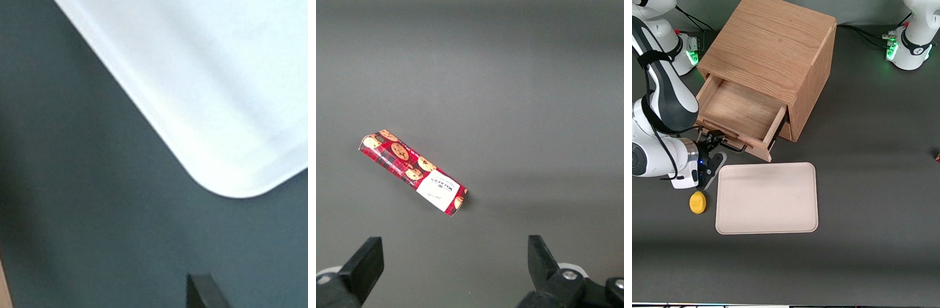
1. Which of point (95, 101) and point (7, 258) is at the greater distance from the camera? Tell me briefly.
Point (7, 258) is further.
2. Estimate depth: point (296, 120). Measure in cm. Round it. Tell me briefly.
It's roughly 33 cm from the lens.
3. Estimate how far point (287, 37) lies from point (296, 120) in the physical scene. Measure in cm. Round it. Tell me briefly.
Just about 5 cm.
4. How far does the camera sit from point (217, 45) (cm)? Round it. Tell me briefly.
That's 32 cm.
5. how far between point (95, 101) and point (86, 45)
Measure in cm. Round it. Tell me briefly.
Around 4 cm, point to point.
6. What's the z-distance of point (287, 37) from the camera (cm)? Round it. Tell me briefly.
Close to 31 cm.
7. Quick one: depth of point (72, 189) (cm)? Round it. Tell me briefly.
I'd say 39 cm.
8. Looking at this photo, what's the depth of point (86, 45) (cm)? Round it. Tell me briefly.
Around 35 cm.
